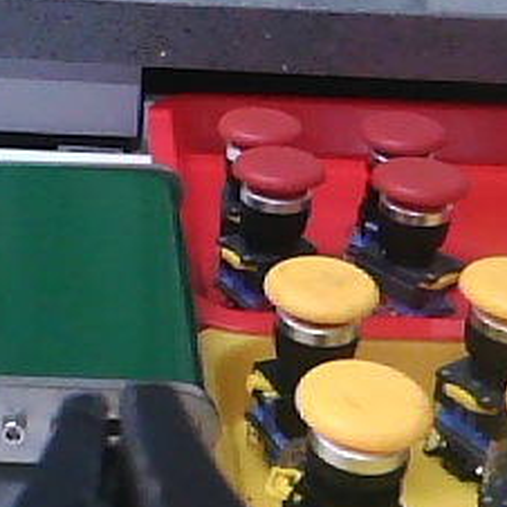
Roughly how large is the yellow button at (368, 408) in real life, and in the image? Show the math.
True size: about 3.7 cm
Edges: (298, 385), (428, 428)
Size in the image = sqrt((428 - 298)^2 + (428 - 385)^2) = 137 px
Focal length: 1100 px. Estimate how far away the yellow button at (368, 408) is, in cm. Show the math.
Depth = focal length * true size / size in the image = 1100 * 3.7 / 137 = 29.7 cm
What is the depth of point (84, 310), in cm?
36.2
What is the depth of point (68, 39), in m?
0.61
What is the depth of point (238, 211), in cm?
49.4
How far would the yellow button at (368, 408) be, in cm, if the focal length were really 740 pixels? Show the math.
Depth = focal length * true size / size in the image = 740 * 3.7 / 137 = 20.0 cm
